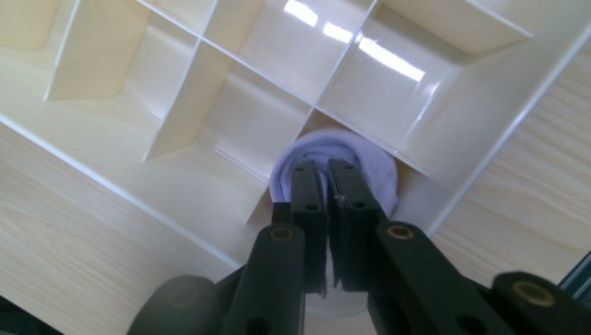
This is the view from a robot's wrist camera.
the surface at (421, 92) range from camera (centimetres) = 17
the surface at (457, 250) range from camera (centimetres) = 18
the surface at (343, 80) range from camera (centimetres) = 17
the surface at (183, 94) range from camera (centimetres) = 14
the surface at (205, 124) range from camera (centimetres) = 19
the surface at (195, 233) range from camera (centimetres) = 12
